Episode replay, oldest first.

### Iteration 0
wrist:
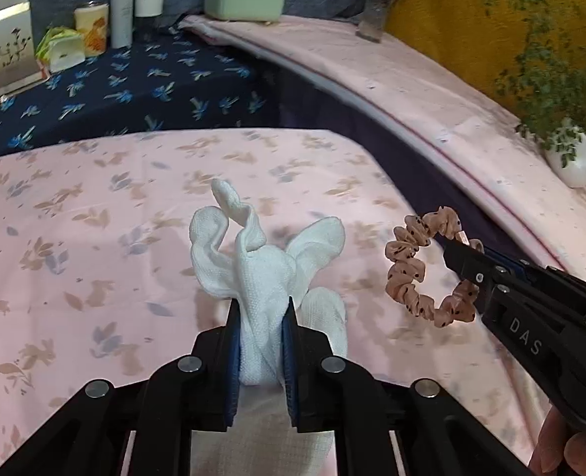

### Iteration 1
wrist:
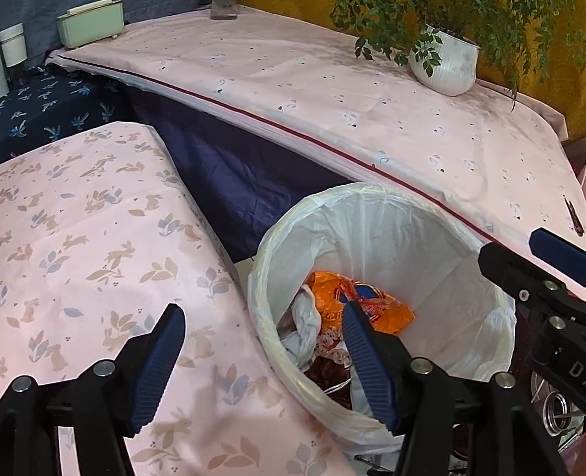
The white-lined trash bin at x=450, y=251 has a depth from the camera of 32 cm.
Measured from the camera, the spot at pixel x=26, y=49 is 51 cm away.
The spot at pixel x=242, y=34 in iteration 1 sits 67 cm from the camera.
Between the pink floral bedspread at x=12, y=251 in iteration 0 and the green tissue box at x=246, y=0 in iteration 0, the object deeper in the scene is the green tissue box.
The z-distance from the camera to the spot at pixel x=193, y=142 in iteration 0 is 32 cm.
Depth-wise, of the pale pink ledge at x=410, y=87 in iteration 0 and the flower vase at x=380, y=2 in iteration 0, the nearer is the pale pink ledge.
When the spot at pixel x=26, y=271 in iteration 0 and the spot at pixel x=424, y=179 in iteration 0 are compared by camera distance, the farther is the spot at pixel x=424, y=179 in iteration 0.
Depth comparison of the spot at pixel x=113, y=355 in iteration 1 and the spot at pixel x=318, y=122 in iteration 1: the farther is the spot at pixel x=318, y=122 in iteration 1.
